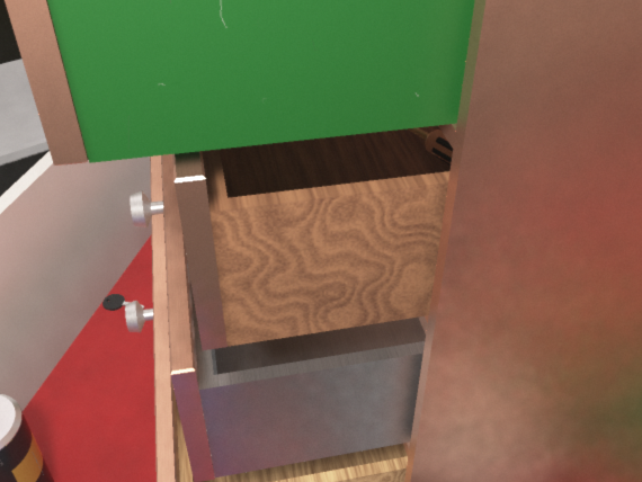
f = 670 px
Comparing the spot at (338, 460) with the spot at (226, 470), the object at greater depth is the spot at (338, 460).
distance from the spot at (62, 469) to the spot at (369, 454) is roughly 32.1 centimetres
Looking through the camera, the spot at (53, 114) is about 23.3 centimetres away.
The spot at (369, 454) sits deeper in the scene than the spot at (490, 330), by 19.4 centimetres.
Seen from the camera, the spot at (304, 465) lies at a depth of 52.4 centimetres.
